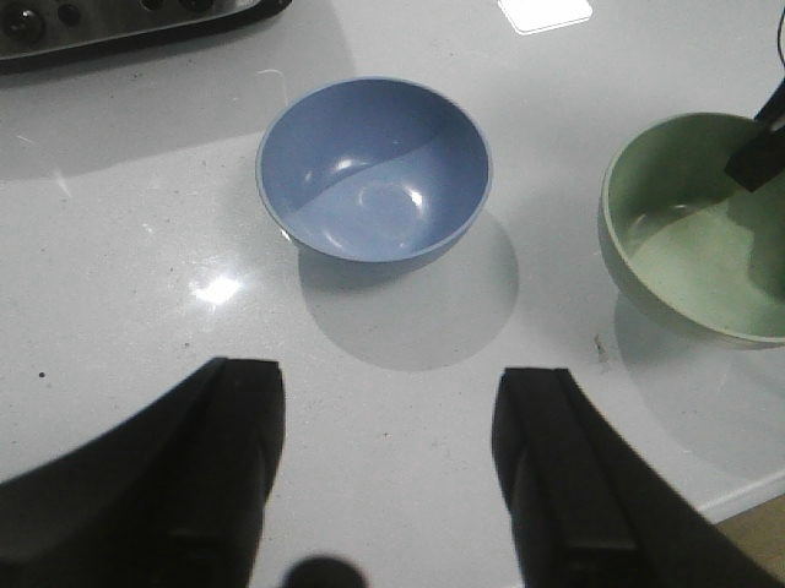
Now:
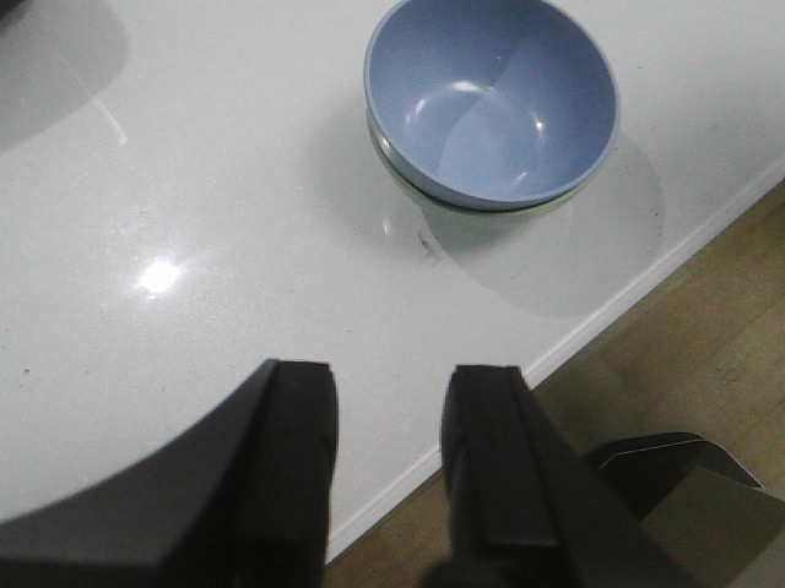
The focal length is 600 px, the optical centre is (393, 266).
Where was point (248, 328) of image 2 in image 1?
[407, 377]
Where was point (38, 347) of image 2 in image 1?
[207, 330]
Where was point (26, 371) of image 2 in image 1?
[189, 349]
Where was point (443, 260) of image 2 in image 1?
[614, 371]
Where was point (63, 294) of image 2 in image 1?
[242, 288]
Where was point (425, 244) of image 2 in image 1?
[600, 350]
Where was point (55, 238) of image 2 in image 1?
[249, 235]
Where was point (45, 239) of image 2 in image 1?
[240, 233]
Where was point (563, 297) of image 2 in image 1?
[736, 450]
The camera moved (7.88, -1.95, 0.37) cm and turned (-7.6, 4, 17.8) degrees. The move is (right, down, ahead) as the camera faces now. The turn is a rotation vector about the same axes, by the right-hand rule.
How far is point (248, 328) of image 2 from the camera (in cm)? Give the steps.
In image 1: (407, 377)
Lens distortion: small
Without the rotation = (407, 377) rotated by (7.6, -4, -17.8) degrees = (386, 294)
Parallax in x = 386 - 248 = 138 px
Pixels from centre = 386 - 393 = -7 px
Depth = (focal length × move right - pixels from centre × move ahead) / parallax = (600 × 7.88 - (-7) × 0.37) / 138 = (4728 - (-2.59)) / 138 = 4730.59 / 138 = 34.3 cm
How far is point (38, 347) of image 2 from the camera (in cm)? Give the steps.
In image 1: (207, 330)
Lens distortion: small
Without the rotation = (207, 330) rotated by (7.6, -4, -17.8) degrees = (180, 313)
Parallax in x = 180 - 38 = 142 px
Pixels from centre = 180 - 393 = -213 px
Depth = (focal length × move right - pixels from centre × move ahead) / parallax = (600 × 7.88 - (-213) × 0.37) / 142 = (4728 - (-78.81)) / 142 = 4806.81 / 142 = 33.9 cm
